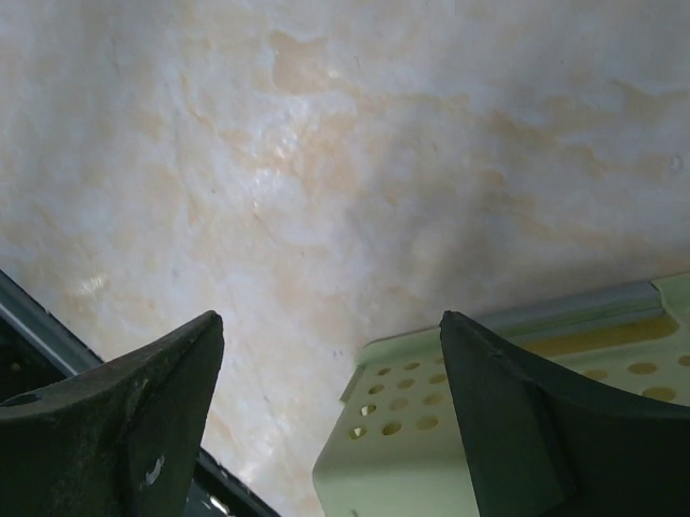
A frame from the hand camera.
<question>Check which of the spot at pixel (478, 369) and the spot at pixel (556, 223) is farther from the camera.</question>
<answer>The spot at pixel (556, 223)</answer>
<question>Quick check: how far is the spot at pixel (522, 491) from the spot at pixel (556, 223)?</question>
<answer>12.7 cm</answer>
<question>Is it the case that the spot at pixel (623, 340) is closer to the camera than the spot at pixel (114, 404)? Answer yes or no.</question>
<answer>No</answer>
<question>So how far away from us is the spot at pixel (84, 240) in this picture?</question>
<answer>27.8 cm</answer>
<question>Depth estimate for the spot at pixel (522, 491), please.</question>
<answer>8.6 cm</answer>
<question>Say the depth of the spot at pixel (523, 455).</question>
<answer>8.6 cm</answer>
